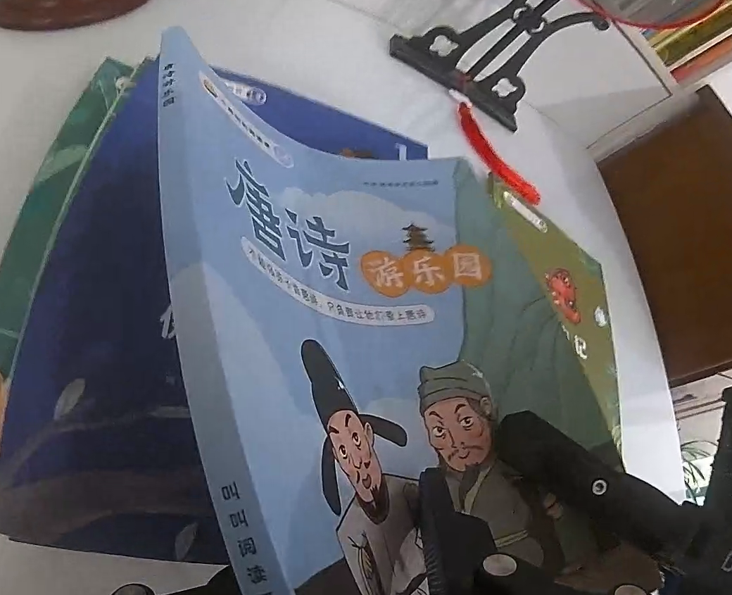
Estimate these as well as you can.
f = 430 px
can see the light-blue book	yes
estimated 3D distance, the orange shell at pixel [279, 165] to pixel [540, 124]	not in the image
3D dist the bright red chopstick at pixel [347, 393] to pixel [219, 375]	bright red chopstick not visible
pixel of the dark-blue book	[95, 351]
nearer item, pixel [102, 485] vs the white counter at pixel [312, 63]	pixel [102, 485]
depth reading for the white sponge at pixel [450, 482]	not in the image
pixel of the green book	[30, 239]
